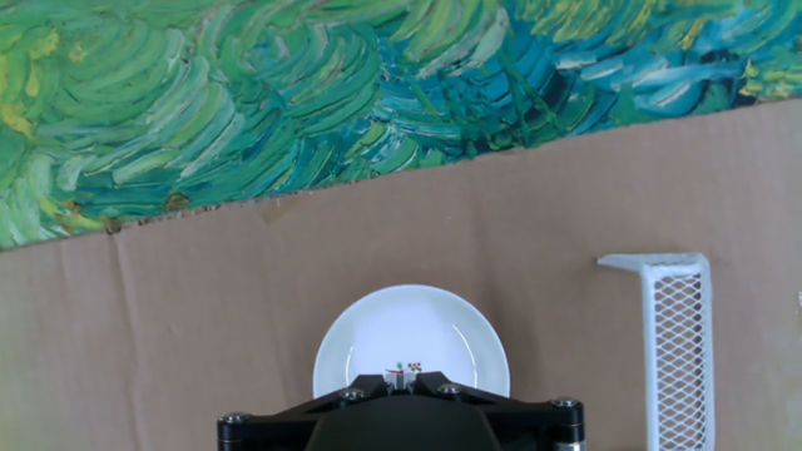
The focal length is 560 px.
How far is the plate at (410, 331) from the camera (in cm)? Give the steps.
Physical span ≈ 9.4 cm
Edge pixels: (322, 341), (499, 339)
Span in pixels = √((499 - 322)² + (341 - 339)²) = 177 px
Depth = focal length · physical span / span in pixels = 560 · 9.4 / 177 = 29.7 cm
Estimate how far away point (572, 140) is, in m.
0.316
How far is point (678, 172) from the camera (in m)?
0.316
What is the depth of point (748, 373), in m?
0.315
